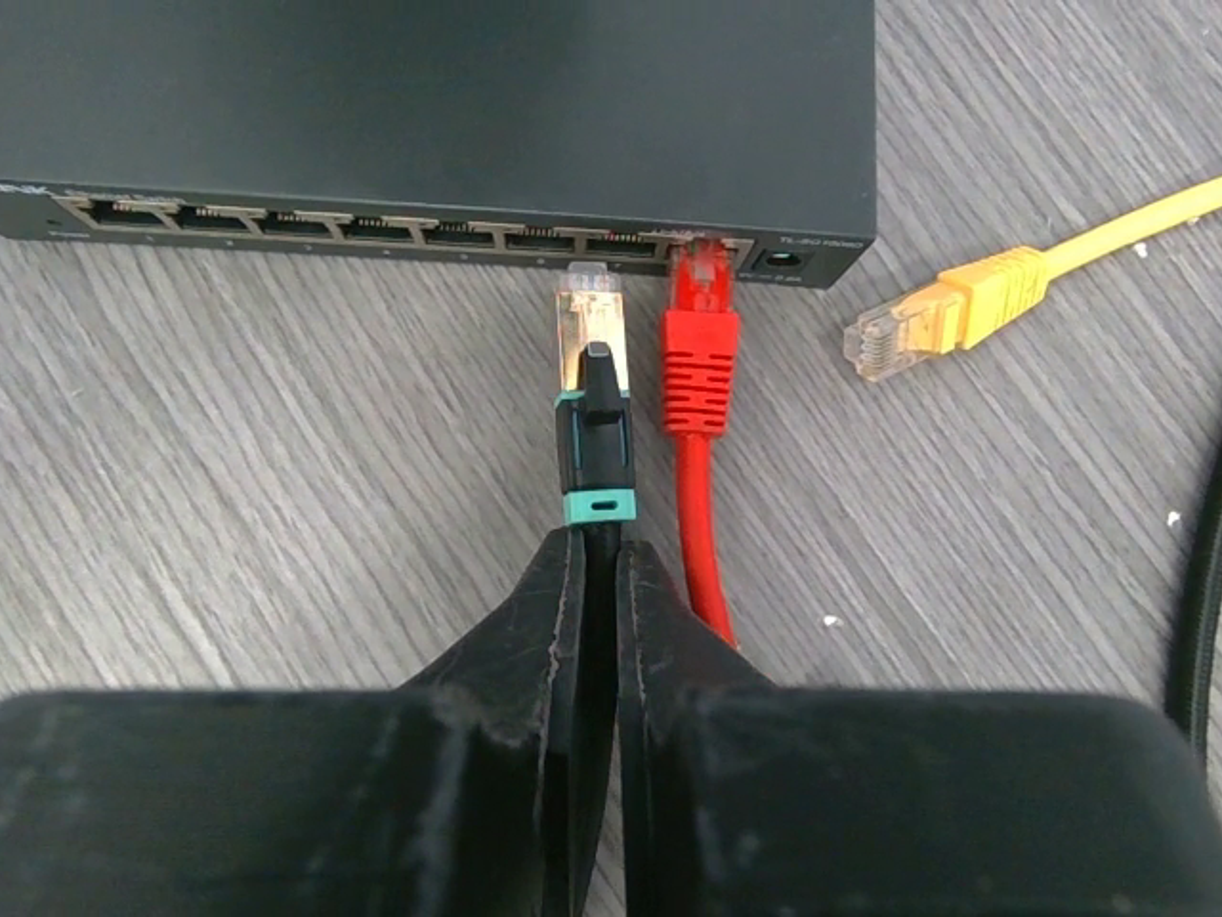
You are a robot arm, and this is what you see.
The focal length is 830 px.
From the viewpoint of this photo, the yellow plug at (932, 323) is 15 centimeters away.
